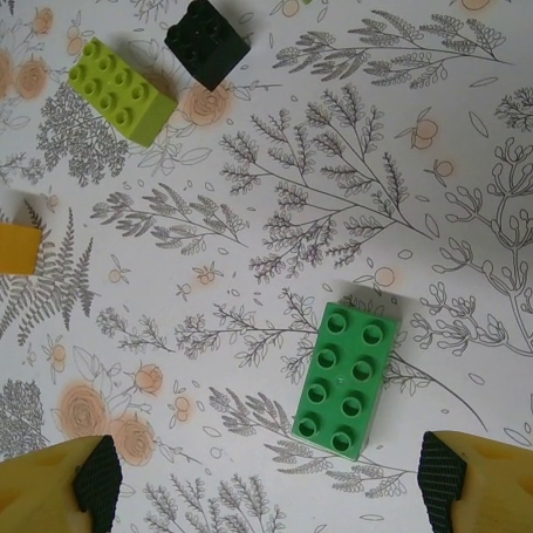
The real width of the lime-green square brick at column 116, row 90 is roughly 1.2 inches.
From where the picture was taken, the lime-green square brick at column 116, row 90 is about 10.1 inches away.
